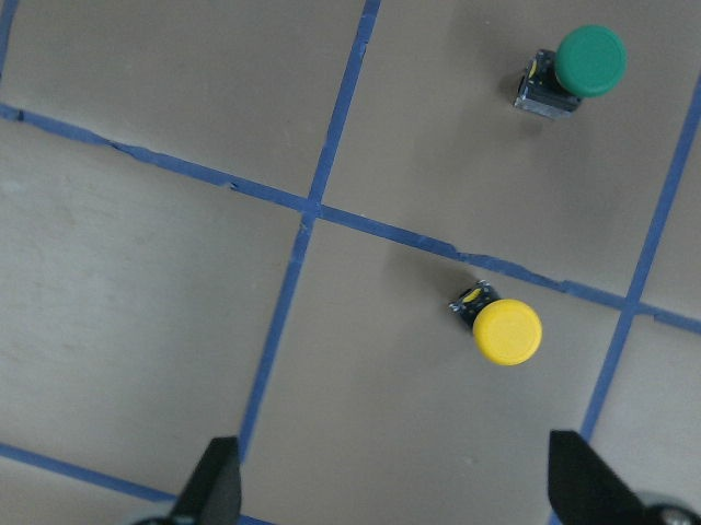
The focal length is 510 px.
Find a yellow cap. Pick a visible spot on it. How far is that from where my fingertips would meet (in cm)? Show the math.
Where the fingertips would meet: pixel (391, 449), depth ≈ 16.0 cm
Yellow cap: pixel (507, 328), depth ≈ 28.6 cm
Ahead = object depth - fingertip depth = 28.6 - 16.0 = 12.6 cm
Right of the fingertips ≈ 7.4 cm
Down from the fingertips ≈ -2.1 cm
Straight-line distance = √(ahead² + right² + down²) = √(12.6² + 7.4² + (-2.1)²) = 14.8 cm
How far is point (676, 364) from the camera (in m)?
0.365
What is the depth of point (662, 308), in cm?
36.1
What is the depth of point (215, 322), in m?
0.365
